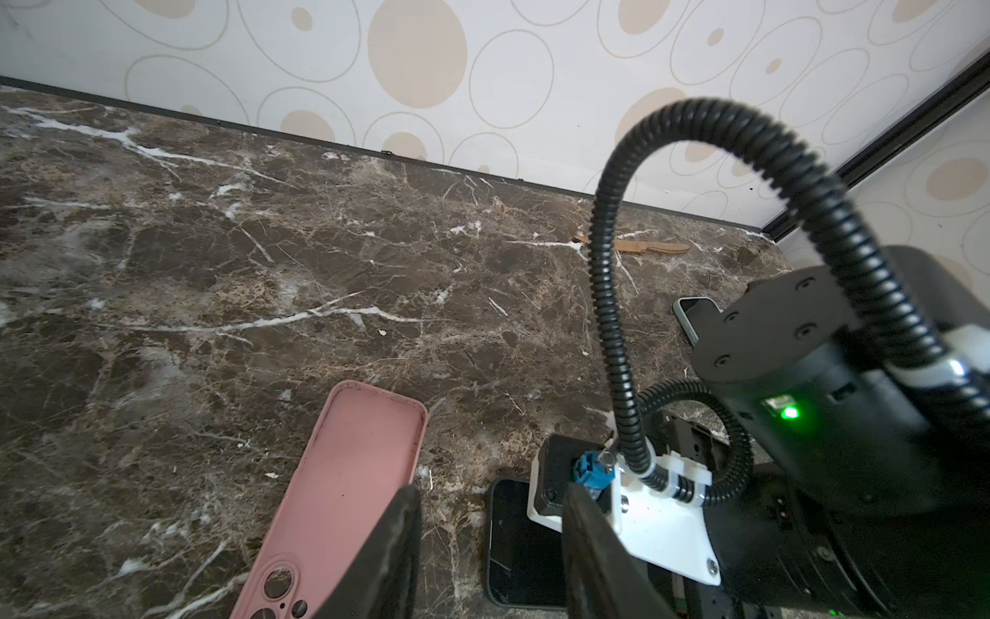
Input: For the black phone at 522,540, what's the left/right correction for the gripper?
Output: right by 2.5 cm
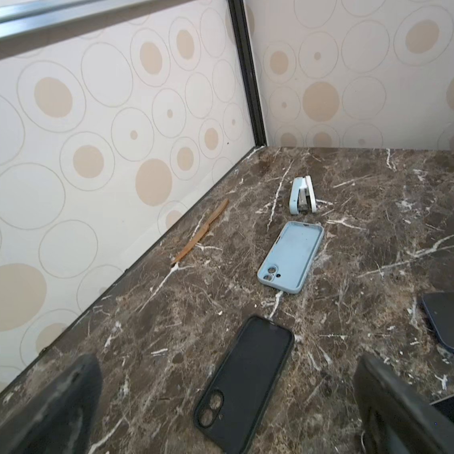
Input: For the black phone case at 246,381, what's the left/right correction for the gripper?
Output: right by 2.6 cm
